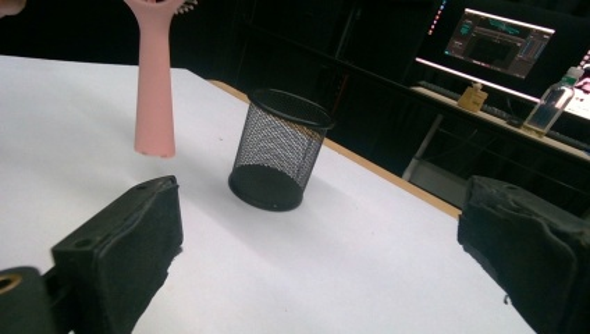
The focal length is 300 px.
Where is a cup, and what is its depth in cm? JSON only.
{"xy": [278, 149], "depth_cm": 27.2}
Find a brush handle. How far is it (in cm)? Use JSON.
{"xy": [153, 77], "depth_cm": 21.9}
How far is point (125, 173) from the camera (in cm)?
27.7
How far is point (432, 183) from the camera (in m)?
1.716
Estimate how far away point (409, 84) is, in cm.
157.1
